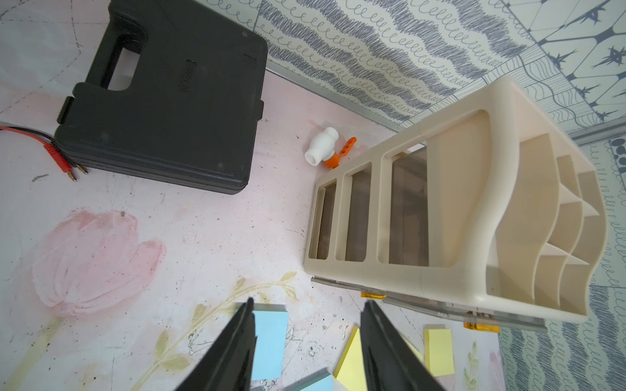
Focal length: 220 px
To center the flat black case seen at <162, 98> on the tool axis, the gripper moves 17cm left and 6cm up.
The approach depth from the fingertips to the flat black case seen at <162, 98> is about 21cm.
